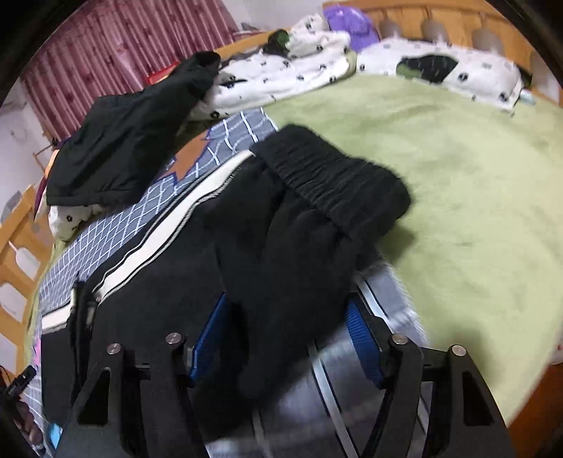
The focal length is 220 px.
Is the surface at x=193, y=339 more in the foreground than the surface at x=178, y=72?
yes

How far is the surface at x=220, y=159 located from the surface at x=171, y=96? Measure in mm.
About 256 millimeters, straight-line.

Which one's further back, the surface at x=243, y=295 or the surface at x=389, y=90?
That would be the surface at x=389, y=90.

What's the depth to the surface at x=171, y=96? Measure in mm.
I'd say 365 millimeters.

Could you figure out which of the surface at x=403, y=121 and the surface at x=220, y=159 is farther away?
The surface at x=220, y=159 is the more distant one.

